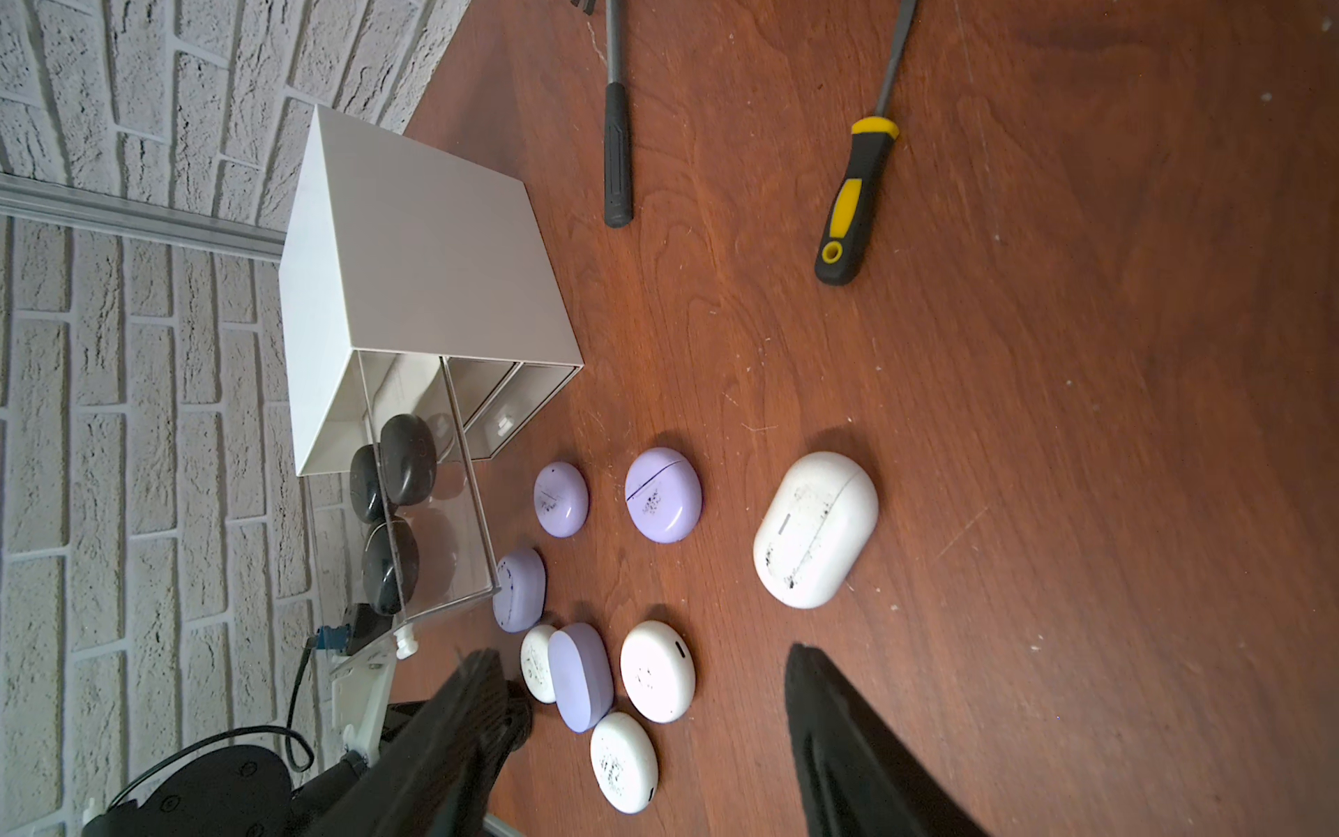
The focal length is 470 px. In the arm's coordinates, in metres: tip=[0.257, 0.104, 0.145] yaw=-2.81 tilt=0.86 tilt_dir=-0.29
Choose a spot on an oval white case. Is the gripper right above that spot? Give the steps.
Oval white case: at (621, 742)
Spot straight below the gripper: (869, 547)
Offset right in the picture ≈ -0.137 m
Offset up in the picture ≈ -0.133 m
Picture right, in the arm's axes = (cos(yaw), sin(yaw)) = (cos(-2.81), sin(-2.81)) = (-0.946, -0.326)
Picture up, in the arm's axes = (-sin(yaw), cos(yaw)) = (0.326, -0.946)
Move = offset right × picture right + offset up × picture up = -0.137 × (-0.946, -0.326) + (-0.133) × (0.326, -0.946) = (0.086, 0.170) m
Goal = tip + move = (0.257, 0.104) + (0.086, 0.170) = (0.343, 0.274) m
Distance to move = √(0.086² + 0.170²) = 0.191 m
Lined up (within 0.02 m)? 0.191 ≥ 0.02, so no
